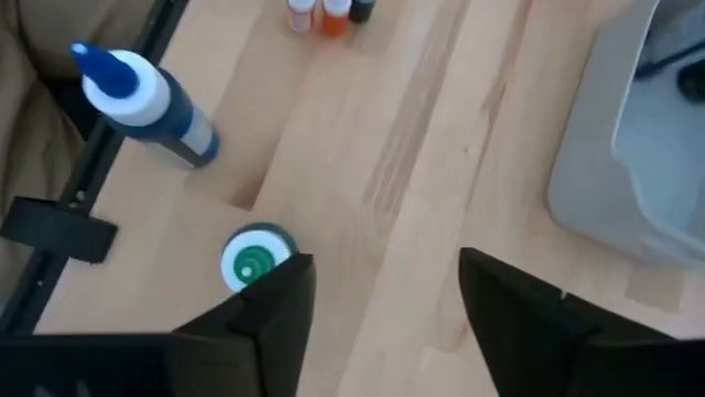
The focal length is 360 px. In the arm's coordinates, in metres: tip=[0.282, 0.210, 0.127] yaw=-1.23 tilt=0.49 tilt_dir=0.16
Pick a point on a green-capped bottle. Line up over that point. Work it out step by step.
Green-capped bottle: pixel (256, 256)
Where the gripper would land: (350, 253)
Gap right in the picture ≈ -0.046 m
Gap up in the picture ≈ 0.000 m
Picture right, in the arm's axes = (cos(yaw), sin(yaw)) = (cos(-1.23), sin(-1.23)) = (0.334, -0.942)
Picture up, in the arm's axes = (-sin(yaw), cos(yaw)) = (0.942, 0.334)
Move = gap right × picture right + gap up × picture up = -0.046 × (0.334, -0.942) + 0.000 × (0.942, 0.334) = (-0.015, 0.043) m
Target = tip + move = (0.282, 0.210) + (-0.015, 0.043) = (0.267, 0.253) m
Length of the move = √((-0.015)² + 0.043²) = 0.046 m
Lined up before the move (within 0.02 m)? 0.046 ≥ 0.02, so no
